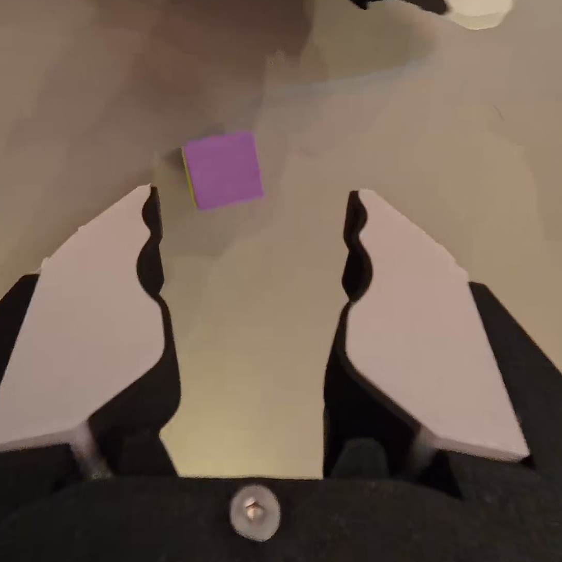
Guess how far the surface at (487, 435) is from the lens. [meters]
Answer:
0.068 meters
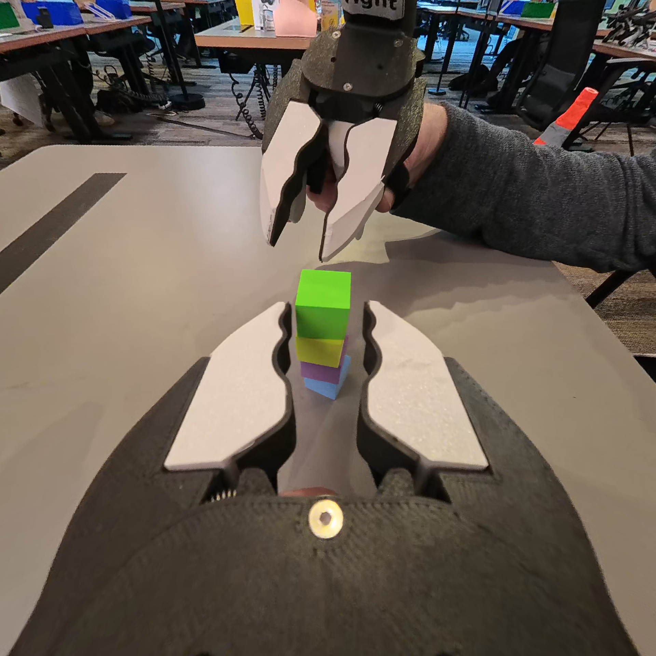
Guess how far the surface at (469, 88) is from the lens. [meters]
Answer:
3.255 meters
